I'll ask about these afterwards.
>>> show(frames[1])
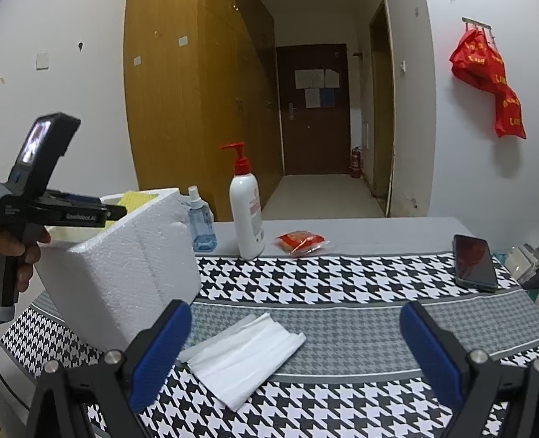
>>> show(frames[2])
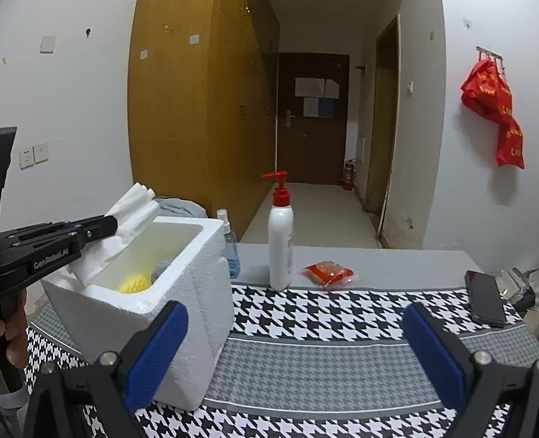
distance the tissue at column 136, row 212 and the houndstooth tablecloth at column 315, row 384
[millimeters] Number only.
279
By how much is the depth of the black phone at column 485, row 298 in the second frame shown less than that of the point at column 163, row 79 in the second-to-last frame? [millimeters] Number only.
983
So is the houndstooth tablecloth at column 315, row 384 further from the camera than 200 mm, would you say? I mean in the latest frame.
yes
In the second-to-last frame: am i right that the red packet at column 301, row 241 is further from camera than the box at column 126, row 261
yes
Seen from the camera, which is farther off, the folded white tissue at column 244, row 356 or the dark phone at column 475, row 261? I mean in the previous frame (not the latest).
dark phone
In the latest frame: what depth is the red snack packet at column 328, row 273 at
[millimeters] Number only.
443
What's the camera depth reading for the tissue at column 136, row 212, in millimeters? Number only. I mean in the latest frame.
237
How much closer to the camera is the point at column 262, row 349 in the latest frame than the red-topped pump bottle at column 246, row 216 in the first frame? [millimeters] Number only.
107
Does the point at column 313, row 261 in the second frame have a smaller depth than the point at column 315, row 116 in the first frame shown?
yes
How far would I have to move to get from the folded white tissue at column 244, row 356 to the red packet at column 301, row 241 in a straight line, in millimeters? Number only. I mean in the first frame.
237
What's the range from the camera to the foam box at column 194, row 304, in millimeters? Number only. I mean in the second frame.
229
